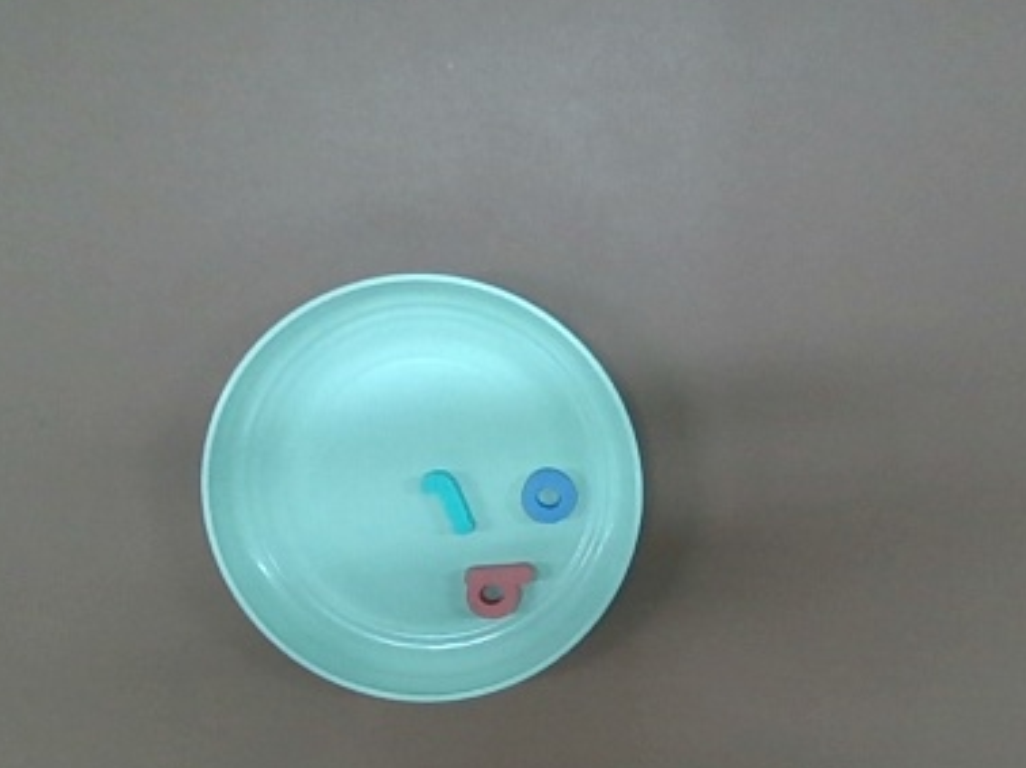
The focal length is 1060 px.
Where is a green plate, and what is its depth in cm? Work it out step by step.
Location: (424, 481)
Edges: (202, 487), (641, 487)
Size in the image = 641 - 202 = 439 px
Real size ≈ 19.9 cm
Distance from the camera = focal length × real size / size in the image = 1060 × 19.9 / 439 = 48.1 cm
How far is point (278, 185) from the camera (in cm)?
47.9
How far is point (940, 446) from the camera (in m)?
0.499
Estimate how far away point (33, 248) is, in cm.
48.3
